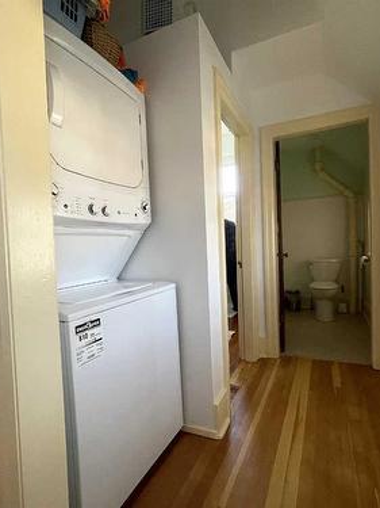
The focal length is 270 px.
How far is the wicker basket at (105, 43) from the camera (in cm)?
120.5
